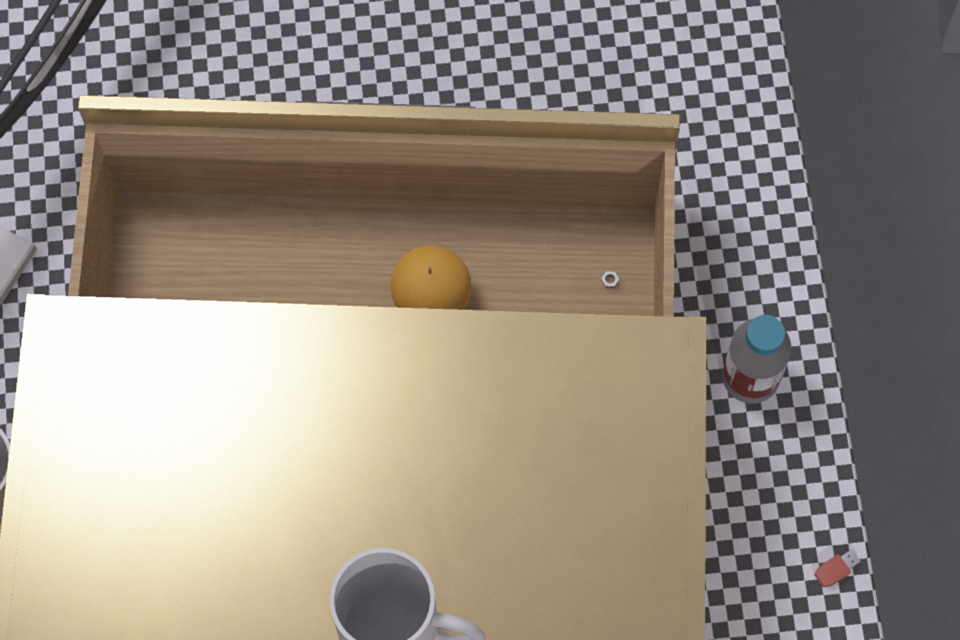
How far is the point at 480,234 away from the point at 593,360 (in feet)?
0.825

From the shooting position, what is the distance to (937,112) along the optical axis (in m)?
2.846

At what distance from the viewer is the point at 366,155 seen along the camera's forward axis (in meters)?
1.849

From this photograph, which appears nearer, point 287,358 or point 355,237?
point 287,358

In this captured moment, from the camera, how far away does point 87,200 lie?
180.6 cm

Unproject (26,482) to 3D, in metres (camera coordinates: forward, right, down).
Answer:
(1.681, -0.340, 0.122)

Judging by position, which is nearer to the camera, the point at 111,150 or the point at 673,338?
the point at 673,338

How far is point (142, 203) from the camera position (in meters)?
1.935

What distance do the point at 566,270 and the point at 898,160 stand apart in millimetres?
1031

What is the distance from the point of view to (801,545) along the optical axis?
1.845 meters

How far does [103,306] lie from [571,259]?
0.415 m

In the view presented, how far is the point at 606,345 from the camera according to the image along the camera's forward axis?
171.5 centimetres

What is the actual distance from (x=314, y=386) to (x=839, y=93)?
4.376 feet

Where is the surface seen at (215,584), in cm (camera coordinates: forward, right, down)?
(165.3, -19.5, 19.5)

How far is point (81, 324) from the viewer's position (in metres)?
1.723

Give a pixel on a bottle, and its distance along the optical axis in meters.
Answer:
[756,359], 1.805 meters

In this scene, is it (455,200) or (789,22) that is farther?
(789,22)

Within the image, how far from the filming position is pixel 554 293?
6.248 ft
